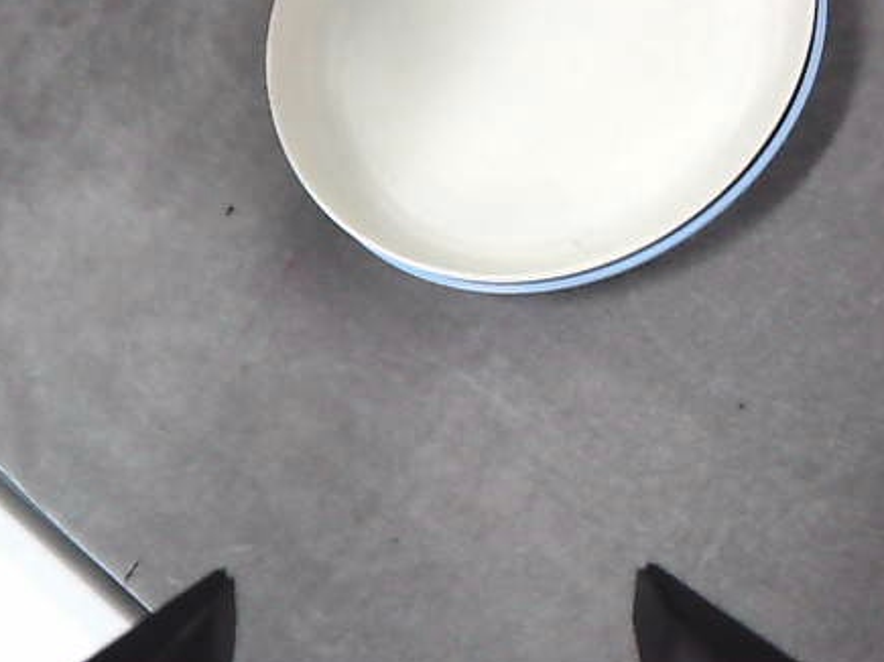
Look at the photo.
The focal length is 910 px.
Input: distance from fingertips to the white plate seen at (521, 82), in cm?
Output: 28.0
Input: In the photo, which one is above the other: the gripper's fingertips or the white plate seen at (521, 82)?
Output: the white plate seen at (521, 82)
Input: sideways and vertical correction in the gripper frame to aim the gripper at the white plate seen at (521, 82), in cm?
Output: 3.5 to the right and 5.1 up
